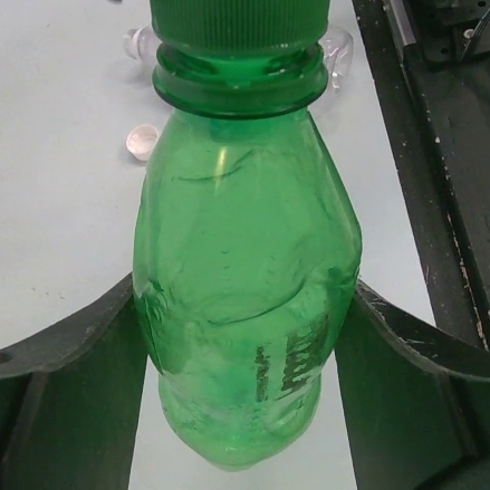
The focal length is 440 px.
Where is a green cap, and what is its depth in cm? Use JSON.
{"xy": [219, 5], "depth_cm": 6.5}
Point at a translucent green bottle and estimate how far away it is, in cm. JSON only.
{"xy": [249, 245], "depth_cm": 8.9}
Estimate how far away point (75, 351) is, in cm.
8.1
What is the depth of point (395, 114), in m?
0.36
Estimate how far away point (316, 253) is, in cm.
9.6
